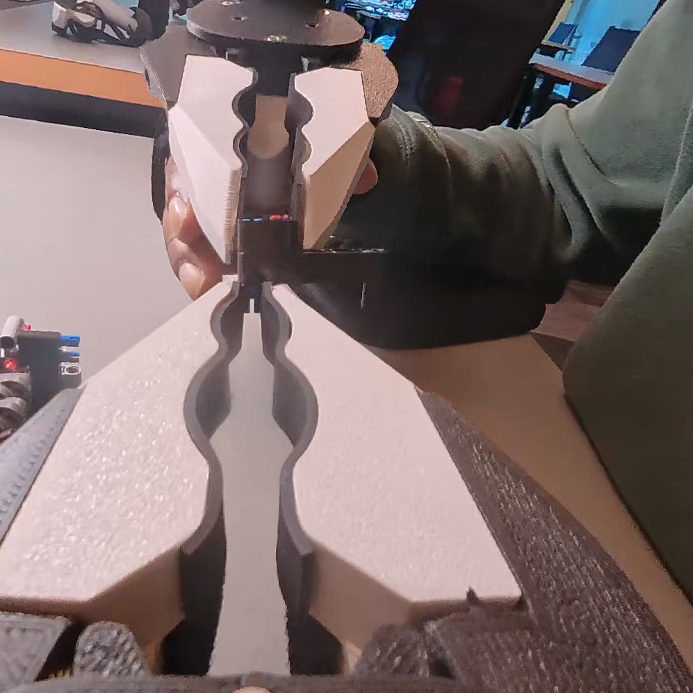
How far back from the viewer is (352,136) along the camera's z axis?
0.178 meters

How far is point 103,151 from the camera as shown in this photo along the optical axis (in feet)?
1.739

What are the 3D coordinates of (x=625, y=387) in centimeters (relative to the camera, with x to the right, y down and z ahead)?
(13.1, 2.0, 30.3)

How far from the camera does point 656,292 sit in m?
0.297

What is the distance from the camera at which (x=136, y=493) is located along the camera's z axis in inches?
2.89

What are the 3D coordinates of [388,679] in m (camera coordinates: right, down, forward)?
(0.003, 0.032, 0.057)

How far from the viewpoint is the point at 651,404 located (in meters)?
0.287

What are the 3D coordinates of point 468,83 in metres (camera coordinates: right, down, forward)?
(0.204, -0.479, 1.063)

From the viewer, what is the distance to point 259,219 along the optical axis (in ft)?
0.456

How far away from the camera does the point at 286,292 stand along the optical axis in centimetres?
12.5

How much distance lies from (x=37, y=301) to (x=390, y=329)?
0.680ft

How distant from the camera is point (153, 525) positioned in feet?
0.228

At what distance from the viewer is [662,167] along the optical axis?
13.91 inches
